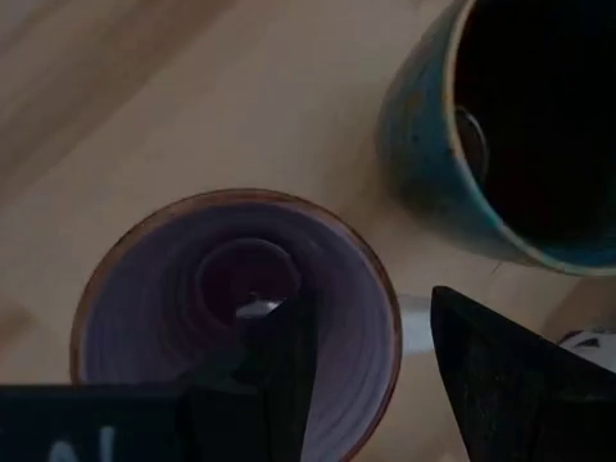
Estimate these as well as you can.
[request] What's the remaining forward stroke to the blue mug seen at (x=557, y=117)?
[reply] 9.4cm
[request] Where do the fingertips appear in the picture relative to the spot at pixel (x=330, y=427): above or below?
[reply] Above
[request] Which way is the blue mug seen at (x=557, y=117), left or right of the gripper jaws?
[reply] Right
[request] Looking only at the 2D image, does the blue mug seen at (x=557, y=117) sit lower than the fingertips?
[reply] No
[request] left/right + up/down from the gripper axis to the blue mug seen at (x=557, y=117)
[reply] 8.5cm to the right; 4.2cm up
